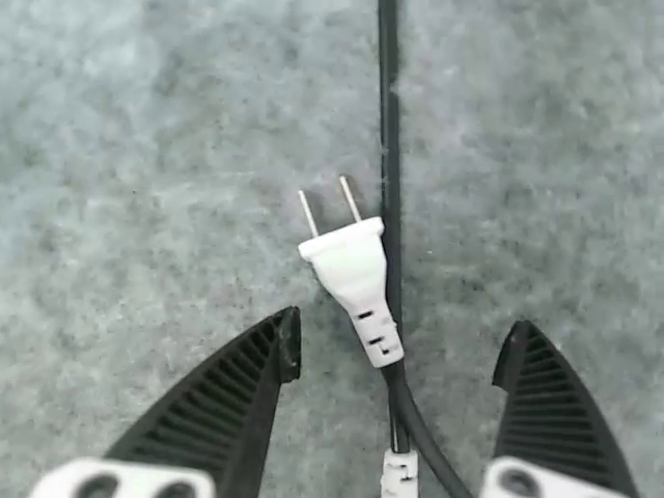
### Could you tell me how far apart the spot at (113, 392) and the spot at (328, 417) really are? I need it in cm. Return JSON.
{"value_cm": 6.2}

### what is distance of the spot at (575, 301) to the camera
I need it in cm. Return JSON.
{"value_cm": 14.2}

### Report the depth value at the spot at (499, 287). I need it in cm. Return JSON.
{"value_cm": 14.1}

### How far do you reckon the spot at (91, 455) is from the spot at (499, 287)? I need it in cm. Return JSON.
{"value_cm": 12.9}

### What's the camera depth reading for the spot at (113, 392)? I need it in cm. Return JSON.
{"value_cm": 13.5}

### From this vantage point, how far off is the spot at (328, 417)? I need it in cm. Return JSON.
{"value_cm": 13.9}

